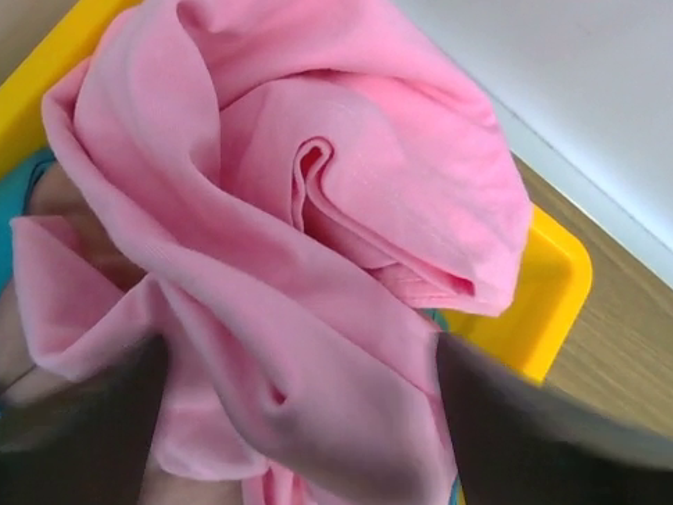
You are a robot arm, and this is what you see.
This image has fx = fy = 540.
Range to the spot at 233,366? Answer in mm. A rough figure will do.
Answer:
125 mm.
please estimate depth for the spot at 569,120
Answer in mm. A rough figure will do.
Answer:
297 mm.
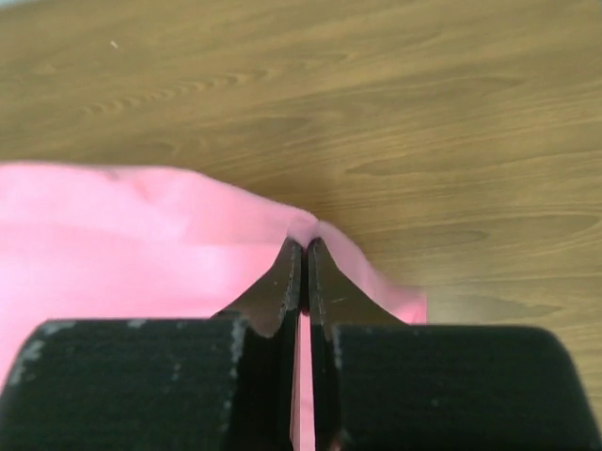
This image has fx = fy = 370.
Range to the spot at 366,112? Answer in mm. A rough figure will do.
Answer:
422 mm.
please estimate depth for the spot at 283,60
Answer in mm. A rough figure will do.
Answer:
457 mm.
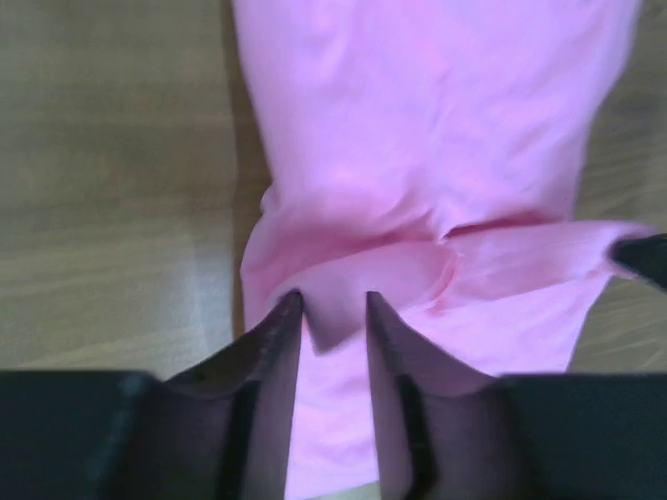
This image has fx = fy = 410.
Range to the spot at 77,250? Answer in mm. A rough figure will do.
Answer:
178 mm.
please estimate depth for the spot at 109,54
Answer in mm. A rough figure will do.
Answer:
162 mm.
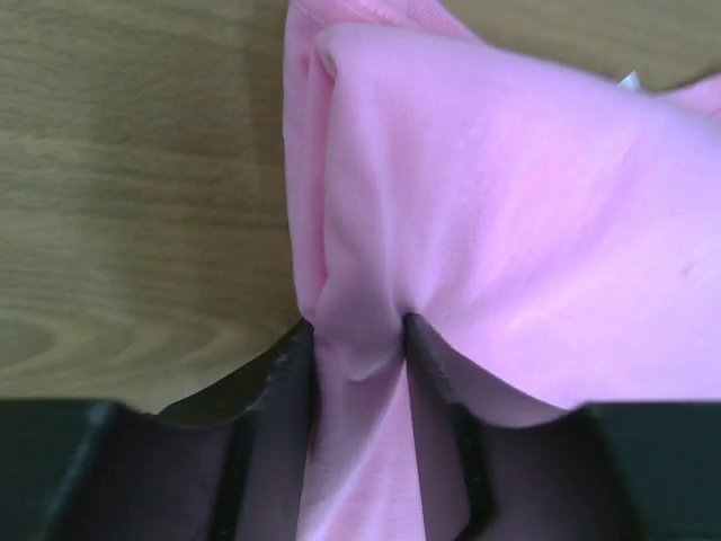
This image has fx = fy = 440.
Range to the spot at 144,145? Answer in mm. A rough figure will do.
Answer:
124 mm.
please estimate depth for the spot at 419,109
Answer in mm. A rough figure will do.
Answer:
134 mm.
